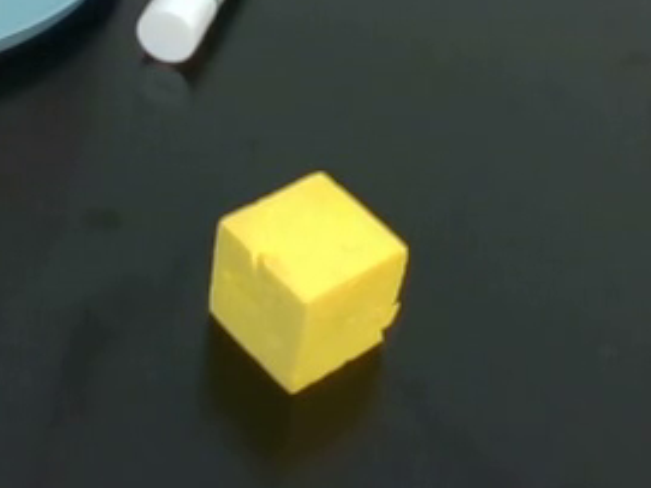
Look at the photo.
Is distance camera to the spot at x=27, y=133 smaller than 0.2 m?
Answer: No.
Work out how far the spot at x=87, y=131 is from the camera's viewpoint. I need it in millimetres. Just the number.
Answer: 471
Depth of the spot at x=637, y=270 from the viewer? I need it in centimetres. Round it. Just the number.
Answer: 46
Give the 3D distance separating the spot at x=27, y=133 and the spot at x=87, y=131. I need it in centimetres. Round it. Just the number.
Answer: 2
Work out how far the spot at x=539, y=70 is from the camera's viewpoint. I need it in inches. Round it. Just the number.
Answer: 21
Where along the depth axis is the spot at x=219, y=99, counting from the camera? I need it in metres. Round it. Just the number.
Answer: 0.49
